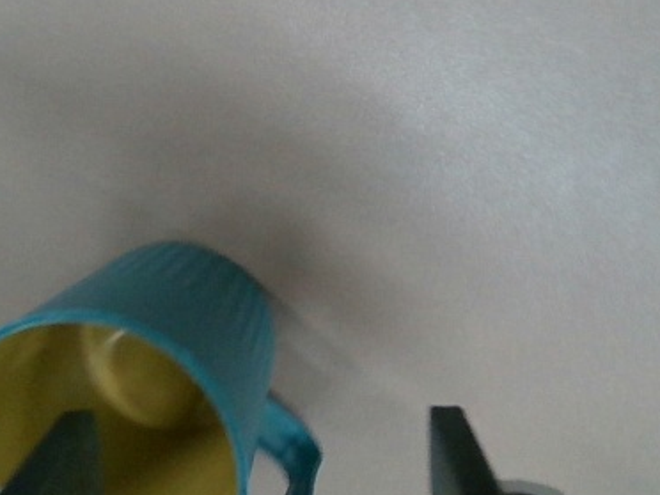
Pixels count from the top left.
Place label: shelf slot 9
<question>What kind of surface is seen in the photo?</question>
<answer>It is a plain, smooth, light grey surface.</answer>
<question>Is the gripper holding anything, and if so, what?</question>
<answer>The gripper's fingers are apart and it doesn't appear to be holding anything.</answer>
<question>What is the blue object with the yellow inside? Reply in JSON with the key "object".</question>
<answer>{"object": "mug"}</answer>
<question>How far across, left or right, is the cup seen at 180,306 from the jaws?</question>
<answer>2.4 centimetres left</answer>
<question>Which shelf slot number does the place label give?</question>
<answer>The label gives shelf slot 9.</answer>
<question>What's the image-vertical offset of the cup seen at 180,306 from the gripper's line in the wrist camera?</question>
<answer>2.3 centimetres up</answer>
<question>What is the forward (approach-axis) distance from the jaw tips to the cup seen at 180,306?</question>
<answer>2.6 centimetres</answer>
